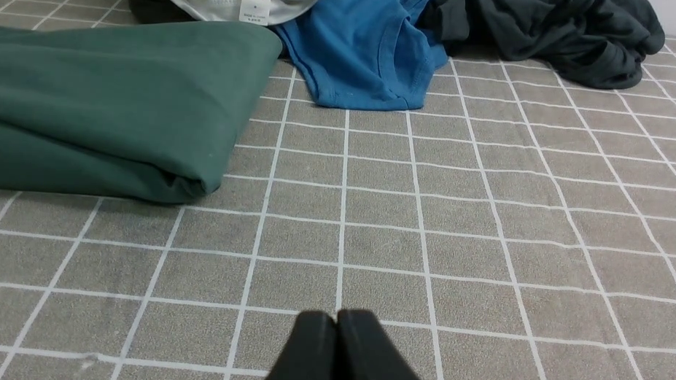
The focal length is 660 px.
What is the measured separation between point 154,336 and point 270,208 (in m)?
0.110

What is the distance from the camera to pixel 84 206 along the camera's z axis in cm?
35.5

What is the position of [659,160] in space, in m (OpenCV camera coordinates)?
(0.220, -0.021, 0.465)

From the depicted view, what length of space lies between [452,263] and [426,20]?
0.259 metres

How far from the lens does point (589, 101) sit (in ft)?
1.742

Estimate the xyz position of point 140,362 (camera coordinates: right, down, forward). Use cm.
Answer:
(-8.4, 7.3, 27.9)

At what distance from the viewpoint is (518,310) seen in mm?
330

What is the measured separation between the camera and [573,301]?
0.339 m

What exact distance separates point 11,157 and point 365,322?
0.294m

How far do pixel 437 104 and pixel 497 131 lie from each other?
5.2 centimetres

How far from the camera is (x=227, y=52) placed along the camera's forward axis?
44.0 cm

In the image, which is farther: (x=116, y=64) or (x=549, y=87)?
(x=549, y=87)

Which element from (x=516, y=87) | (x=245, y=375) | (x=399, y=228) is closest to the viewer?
(x=245, y=375)

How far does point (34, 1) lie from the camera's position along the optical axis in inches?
22.74

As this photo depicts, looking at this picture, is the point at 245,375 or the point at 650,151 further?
the point at 650,151

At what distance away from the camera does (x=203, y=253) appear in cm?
33.9

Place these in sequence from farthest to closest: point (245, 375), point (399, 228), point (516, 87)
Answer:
point (516, 87) → point (399, 228) → point (245, 375)

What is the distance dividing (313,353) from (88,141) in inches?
11.10

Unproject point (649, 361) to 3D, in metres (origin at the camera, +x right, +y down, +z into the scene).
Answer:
(0.143, 0.079, 0.311)

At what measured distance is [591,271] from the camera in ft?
1.179

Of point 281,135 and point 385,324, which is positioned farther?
point 281,135

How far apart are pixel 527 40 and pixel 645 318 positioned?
0.300 metres

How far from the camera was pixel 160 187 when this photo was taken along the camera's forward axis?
0.356m
